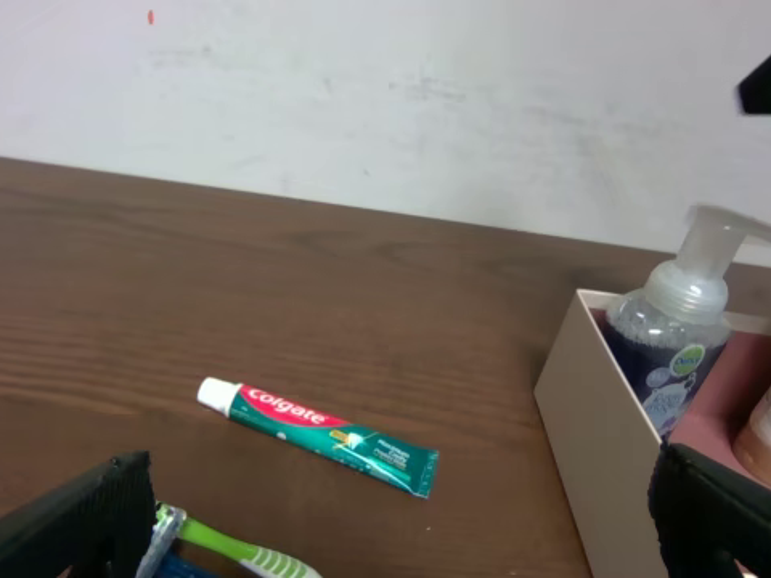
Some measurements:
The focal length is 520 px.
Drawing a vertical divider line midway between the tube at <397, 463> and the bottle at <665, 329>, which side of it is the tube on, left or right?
Left
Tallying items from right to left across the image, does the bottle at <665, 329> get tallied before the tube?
Yes
